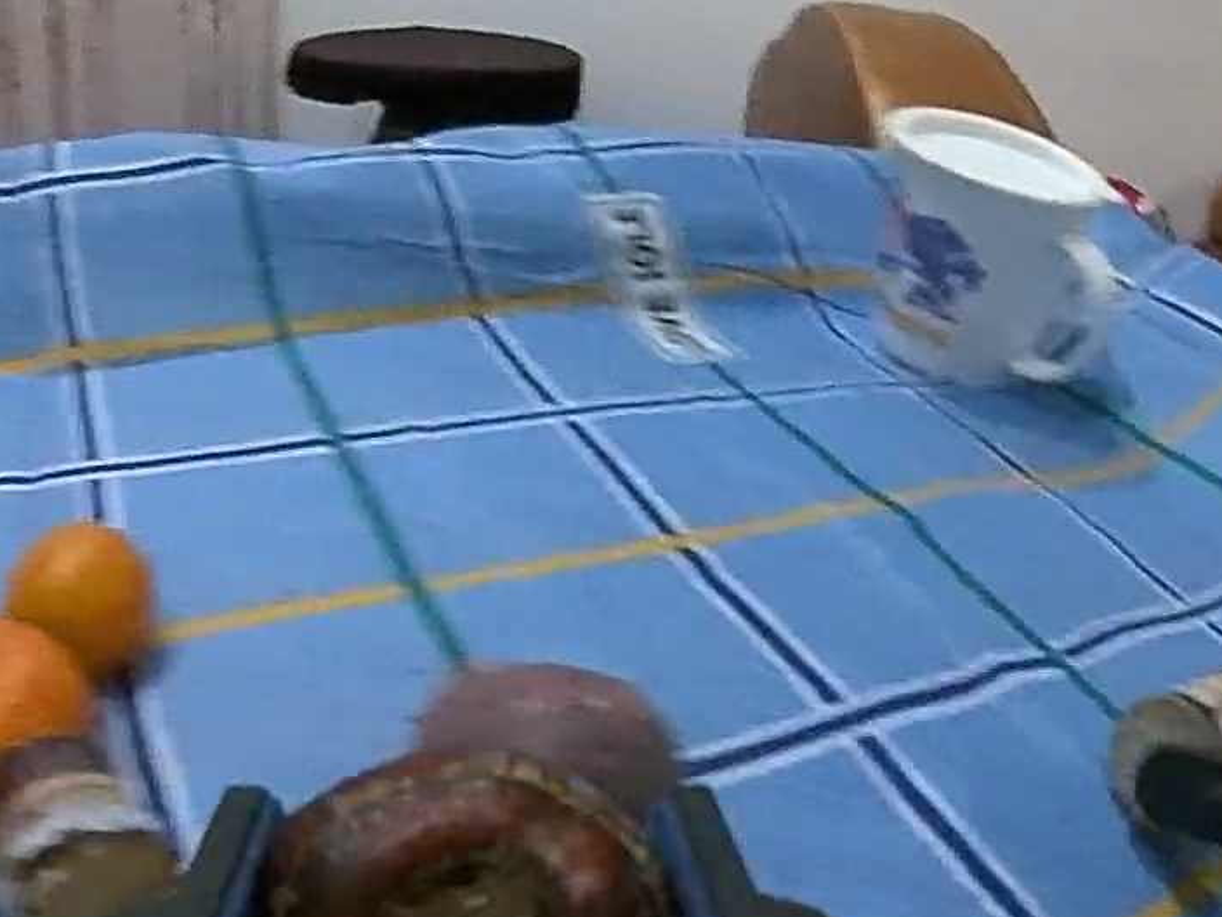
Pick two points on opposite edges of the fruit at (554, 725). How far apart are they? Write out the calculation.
Real size ≈ 4.5 cm
Edge pixels: (435, 689), (677, 764)
Apparent size = sqrt((677 - 435)^2 + (764 - 689)^2) = 253 px
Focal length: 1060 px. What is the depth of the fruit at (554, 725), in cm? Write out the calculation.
Distance from the camera = focal length * real size / apparent size = 1060 * 4.5 / 253 = 18.9 cm
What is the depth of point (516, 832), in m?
0.098
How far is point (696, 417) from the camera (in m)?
0.358
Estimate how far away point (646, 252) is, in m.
0.425
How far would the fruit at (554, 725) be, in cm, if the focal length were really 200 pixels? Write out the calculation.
Distance from the camera = focal length * real size / apparent size = 200 * 4.5 / 253 = 3.6 cm
